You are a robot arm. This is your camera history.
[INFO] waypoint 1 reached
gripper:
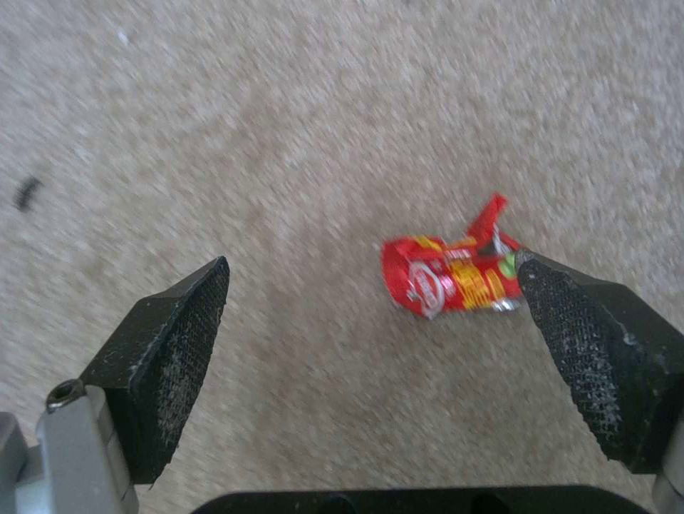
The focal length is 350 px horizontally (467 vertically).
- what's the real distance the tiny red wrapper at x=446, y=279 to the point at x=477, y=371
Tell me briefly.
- About 37mm.
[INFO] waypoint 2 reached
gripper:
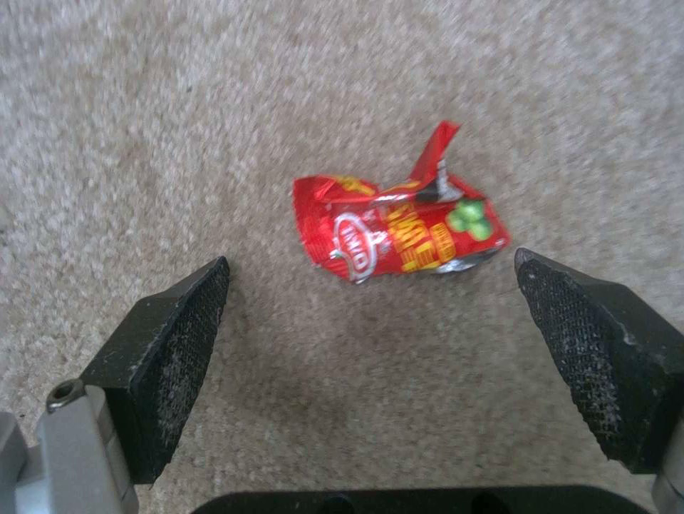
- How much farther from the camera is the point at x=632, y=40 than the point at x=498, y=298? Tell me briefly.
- Around 30mm, I think.
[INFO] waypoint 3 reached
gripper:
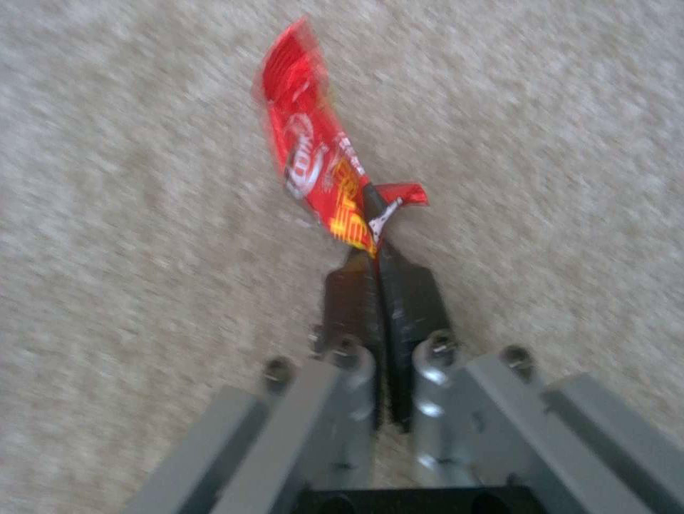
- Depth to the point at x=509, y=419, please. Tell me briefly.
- Looks like 67mm.
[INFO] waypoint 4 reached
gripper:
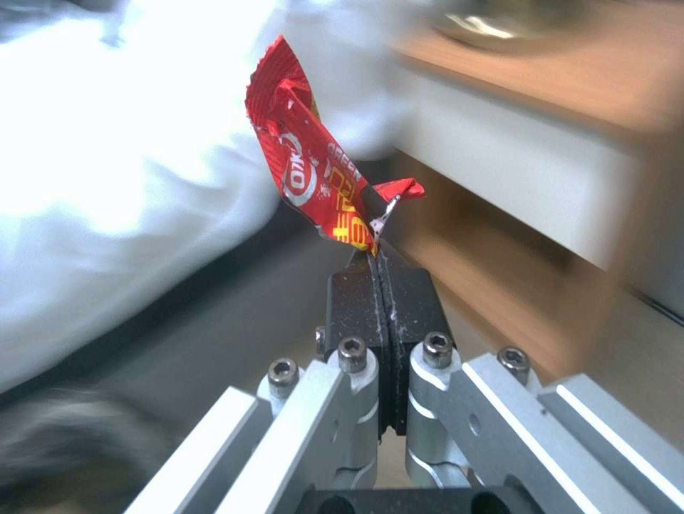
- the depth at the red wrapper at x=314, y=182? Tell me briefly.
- I'd say 128mm.
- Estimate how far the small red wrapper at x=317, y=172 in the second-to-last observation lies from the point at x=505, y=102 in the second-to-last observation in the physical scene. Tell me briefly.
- Close to 90mm.
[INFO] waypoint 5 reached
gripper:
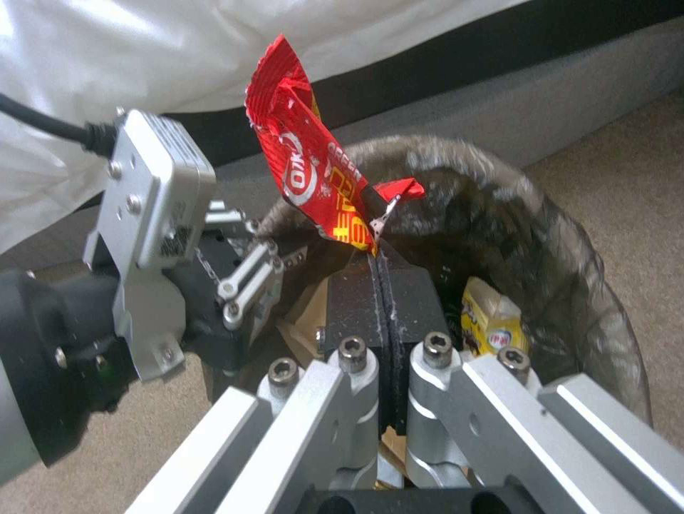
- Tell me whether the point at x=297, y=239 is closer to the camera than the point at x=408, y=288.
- no
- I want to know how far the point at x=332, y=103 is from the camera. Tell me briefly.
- It's roughly 503mm from the lens.
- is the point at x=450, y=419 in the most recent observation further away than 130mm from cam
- no
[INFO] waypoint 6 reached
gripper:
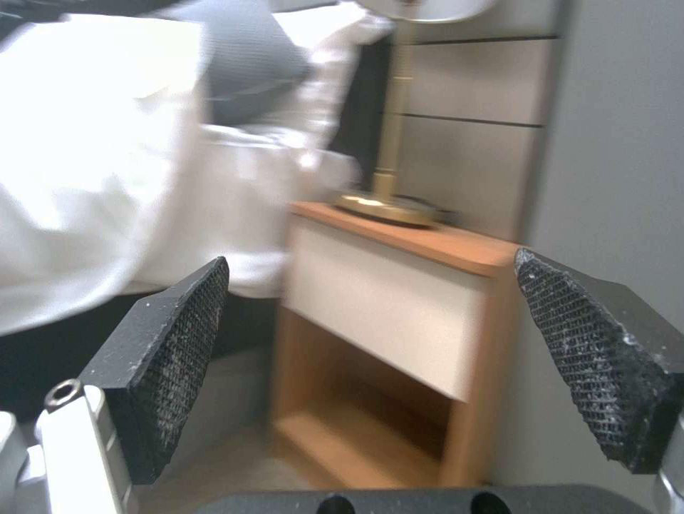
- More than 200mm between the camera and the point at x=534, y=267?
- no
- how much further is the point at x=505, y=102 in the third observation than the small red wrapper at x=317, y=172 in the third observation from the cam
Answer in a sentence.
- The point at x=505, y=102 in the third observation is 31mm farther back.
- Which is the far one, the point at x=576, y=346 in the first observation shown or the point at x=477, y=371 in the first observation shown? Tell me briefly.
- Probably the point at x=477, y=371 in the first observation shown.
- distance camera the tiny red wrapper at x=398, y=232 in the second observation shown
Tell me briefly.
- Its depth is about 124mm.
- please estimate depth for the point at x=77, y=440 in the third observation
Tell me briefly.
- I'd say 106mm.
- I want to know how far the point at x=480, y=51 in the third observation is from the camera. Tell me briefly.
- I'd estimate 154mm.
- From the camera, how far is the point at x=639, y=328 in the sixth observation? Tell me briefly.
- Somewhere near 79mm.
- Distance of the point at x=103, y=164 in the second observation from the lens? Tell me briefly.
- Around 128mm.
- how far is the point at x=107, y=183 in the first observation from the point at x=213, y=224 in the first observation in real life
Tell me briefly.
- It's about 58mm.
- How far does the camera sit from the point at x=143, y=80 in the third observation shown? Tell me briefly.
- Looks like 128mm.
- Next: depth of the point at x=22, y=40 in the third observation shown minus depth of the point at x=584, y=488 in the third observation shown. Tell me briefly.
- 70mm farther.
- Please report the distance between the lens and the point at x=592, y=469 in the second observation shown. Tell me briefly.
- 130mm or so.
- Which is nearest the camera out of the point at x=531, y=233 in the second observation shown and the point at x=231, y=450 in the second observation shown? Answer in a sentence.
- That would be the point at x=231, y=450 in the second observation shown.
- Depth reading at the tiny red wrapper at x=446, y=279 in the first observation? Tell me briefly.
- That's 161mm.
